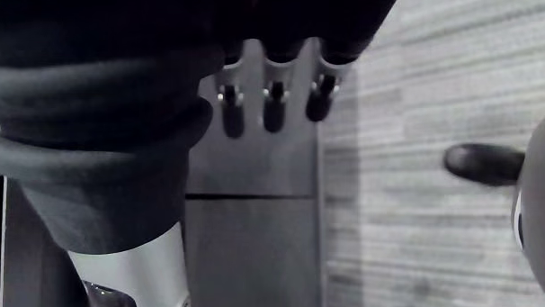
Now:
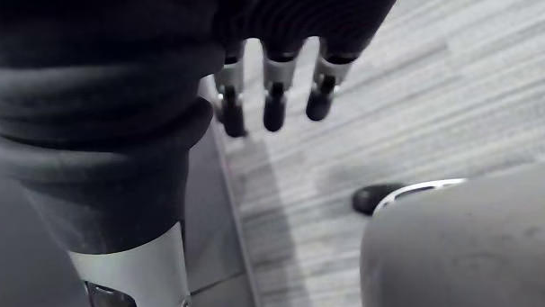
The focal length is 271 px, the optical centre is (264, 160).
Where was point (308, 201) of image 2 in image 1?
[390, 146]
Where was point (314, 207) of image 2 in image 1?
[394, 155]
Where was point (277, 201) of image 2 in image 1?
[353, 141]
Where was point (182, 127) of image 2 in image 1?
on the gripper
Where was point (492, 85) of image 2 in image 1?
out of view
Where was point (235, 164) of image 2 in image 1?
hidden
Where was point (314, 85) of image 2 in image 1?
on the gripper
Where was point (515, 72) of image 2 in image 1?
out of view
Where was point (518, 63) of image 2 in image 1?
out of view
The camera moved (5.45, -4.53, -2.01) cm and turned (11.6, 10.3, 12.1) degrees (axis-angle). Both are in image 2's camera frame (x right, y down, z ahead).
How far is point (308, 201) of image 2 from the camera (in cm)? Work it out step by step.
In image 1: (390, 146)
Lens distortion: small
Without the rotation = (390, 146) rotated by (-11.6, -10.3, -12.1) degrees = (335, 180)
Parallax in x = 335 − 308 = 27 px
Pixels from centre = 335 − 264 = 71 px
Depth = (focal length × move right − pixels from centre × move ahead) / parallax = (271 × 5.45 − 71 × (-2.01)) / 27 = (1476.95 − (-142.71)) / 27 = 1619.66 / 27 = 60.0 cm
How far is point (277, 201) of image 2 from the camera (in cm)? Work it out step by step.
In image 1: (353, 141)
Lens distortion: small
Without the rotation = (353, 141) rotated by (-11.6, -10.3, -12.1) degrees = (302, 183)
Parallax in x = 302 − 277 = 25 px
Pixels from centre = 302 − 264 = 38 px
Depth = (focal length × move right − pixels from centre × move ahead) / parallax = (271 × 5.45 − 38 × (-2.01)) / 25 = (1476.95 − (-76.38)) / 25 = 1553.33 / 25 = 62.1 cm
